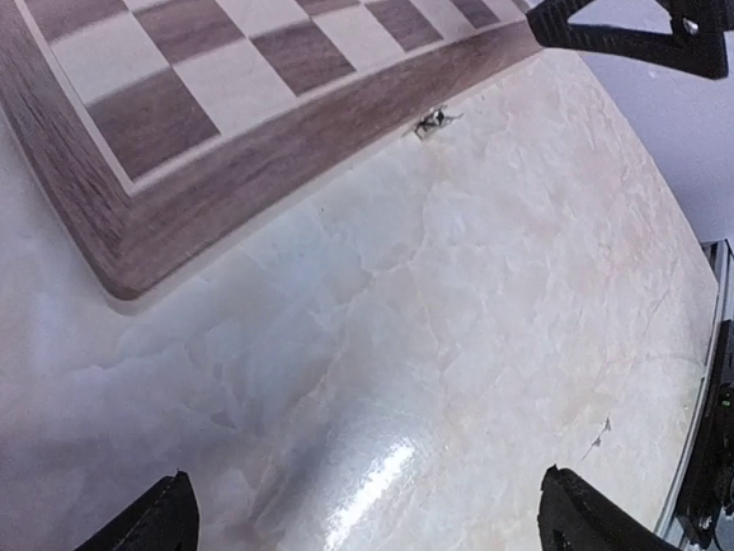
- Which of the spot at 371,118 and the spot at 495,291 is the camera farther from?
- The spot at 495,291.
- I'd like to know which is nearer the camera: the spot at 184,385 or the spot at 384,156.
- The spot at 184,385.
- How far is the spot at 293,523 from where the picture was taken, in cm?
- Roughly 12.6 centimeters.
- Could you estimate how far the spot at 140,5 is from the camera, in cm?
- Roughly 12.3 centimeters.
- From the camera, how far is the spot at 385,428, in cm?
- Roughly 15.0 centimeters.
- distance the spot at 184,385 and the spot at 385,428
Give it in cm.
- Roughly 6.9 centimeters.
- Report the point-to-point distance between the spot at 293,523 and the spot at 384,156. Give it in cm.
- Roughly 14.3 centimeters.
